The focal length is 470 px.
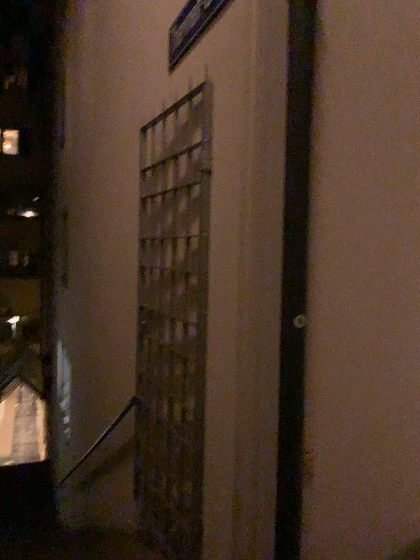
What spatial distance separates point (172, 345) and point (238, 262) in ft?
2.49

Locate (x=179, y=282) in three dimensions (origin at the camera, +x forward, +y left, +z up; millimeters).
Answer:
(2100, 134, -38)

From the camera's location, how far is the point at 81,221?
177 inches

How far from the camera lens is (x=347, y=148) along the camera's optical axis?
73.6 inches

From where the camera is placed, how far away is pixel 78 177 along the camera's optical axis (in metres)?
4.67

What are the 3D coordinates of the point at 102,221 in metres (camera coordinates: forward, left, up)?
(3.95, 0.90, 0.45)

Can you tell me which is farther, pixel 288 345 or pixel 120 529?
pixel 120 529

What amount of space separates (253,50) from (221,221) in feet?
1.87

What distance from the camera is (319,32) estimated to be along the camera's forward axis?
1728 mm

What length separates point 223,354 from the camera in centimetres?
159

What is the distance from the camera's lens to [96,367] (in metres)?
3.97

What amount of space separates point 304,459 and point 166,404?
2.44 feet

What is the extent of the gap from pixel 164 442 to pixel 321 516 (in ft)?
2.61

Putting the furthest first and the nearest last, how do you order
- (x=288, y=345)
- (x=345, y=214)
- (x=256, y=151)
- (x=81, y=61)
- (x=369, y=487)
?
(x=81, y=61) > (x=369, y=487) > (x=345, y=214) > (x=288, y=345) > (x=256, y=151)

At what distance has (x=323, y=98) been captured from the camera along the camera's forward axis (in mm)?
1763

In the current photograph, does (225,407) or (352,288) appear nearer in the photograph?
(225,407)

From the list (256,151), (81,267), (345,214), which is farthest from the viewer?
(81,267)

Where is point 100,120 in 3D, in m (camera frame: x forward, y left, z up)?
(4.08, 0.95, 1.35)

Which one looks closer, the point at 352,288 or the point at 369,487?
the point at 352,288

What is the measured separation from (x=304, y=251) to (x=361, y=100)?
0.73 meters

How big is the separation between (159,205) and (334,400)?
1251 millimetres

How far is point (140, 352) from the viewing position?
8.91ft

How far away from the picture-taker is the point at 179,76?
2117 millimetres
